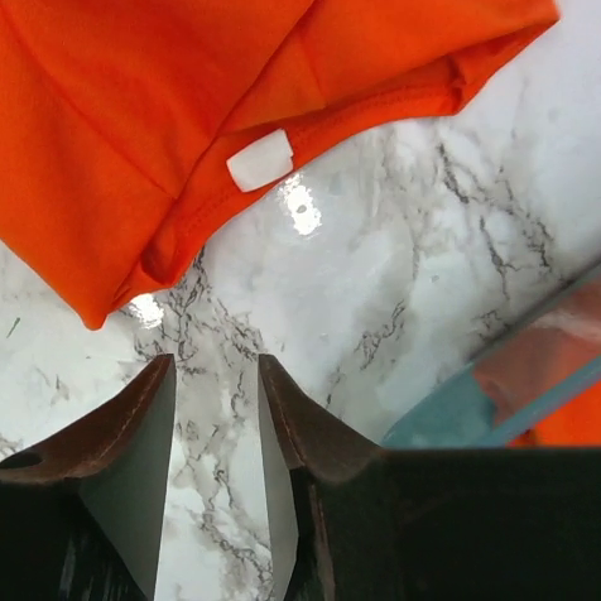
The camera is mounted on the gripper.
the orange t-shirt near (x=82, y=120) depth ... 193 mm
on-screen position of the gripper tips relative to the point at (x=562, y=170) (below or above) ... below
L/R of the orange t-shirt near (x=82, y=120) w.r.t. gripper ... left
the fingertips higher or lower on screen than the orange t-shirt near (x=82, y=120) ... lower
